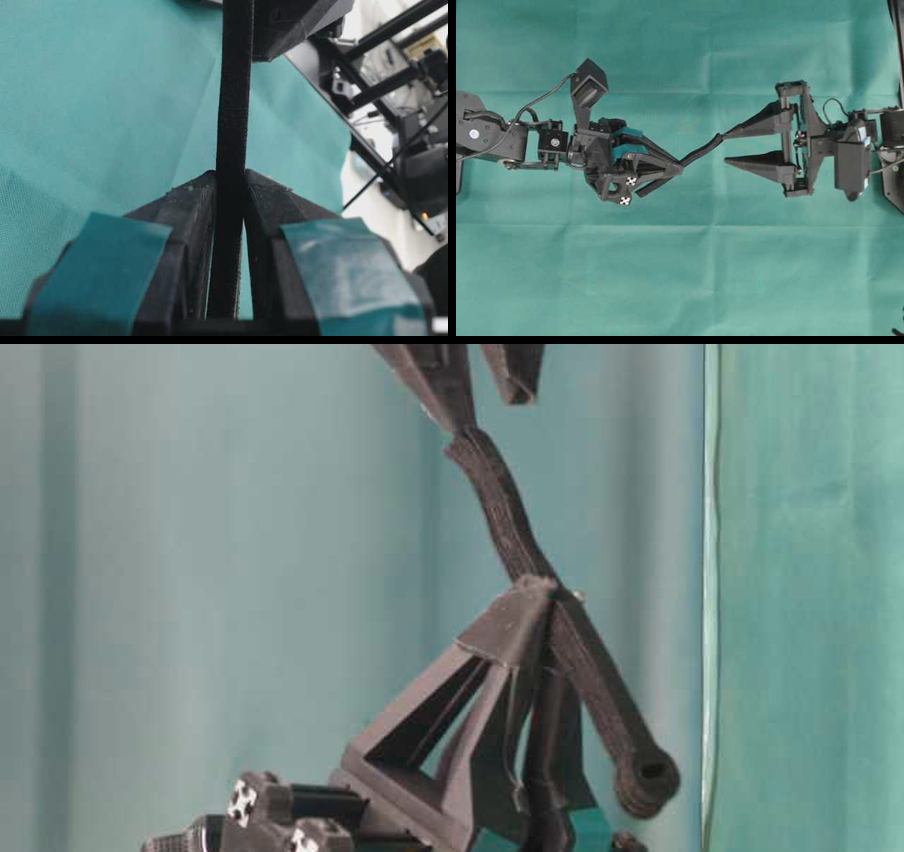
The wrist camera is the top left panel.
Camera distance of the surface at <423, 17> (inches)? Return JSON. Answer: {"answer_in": 24.5}
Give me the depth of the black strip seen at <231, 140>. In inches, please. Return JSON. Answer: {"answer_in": 5.8}
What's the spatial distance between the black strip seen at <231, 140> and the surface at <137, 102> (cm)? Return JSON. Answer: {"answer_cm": 21.8}
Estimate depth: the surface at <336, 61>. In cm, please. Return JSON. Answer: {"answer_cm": 72.7}
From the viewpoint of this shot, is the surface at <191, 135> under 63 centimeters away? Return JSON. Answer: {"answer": true}
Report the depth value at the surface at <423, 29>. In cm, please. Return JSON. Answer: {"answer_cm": 309.2}
